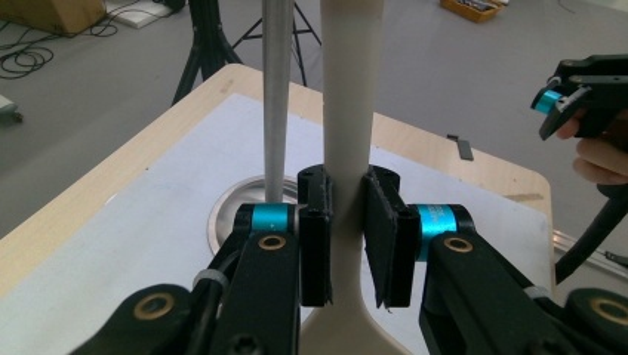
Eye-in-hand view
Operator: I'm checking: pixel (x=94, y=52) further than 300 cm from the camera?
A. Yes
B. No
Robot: B.
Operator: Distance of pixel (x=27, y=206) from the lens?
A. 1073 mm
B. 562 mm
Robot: A.
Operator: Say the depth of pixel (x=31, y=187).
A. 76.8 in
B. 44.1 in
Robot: B.
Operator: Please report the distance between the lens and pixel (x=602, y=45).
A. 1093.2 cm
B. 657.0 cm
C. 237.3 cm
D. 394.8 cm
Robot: C.
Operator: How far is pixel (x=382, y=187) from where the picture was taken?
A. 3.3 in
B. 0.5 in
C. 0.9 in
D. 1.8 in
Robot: A.
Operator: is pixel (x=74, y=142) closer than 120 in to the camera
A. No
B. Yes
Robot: B.
